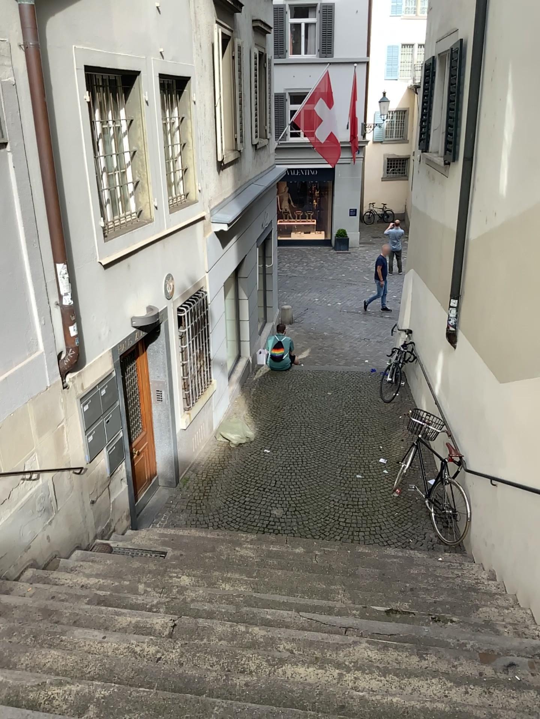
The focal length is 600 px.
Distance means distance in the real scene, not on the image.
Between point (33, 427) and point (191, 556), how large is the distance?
5.50 feet

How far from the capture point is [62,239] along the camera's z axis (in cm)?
441

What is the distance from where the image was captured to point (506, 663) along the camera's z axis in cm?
318

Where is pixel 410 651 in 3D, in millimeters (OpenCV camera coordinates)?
(769, 1629, 3254)

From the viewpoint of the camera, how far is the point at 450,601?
4.16 metres

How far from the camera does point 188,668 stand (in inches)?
112

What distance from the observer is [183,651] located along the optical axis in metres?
3.04

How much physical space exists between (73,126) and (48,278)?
1.20 m

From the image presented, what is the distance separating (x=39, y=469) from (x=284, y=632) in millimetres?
2155

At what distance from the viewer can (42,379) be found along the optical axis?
4.38 metres

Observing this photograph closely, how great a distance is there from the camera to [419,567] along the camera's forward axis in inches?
193

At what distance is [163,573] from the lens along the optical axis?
4.47 meters

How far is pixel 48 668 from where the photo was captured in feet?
9.07

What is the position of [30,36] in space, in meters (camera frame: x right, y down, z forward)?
(-1.54, -2.05, 3.89)

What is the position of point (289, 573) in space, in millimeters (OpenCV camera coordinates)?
(161, 1706, 4617)
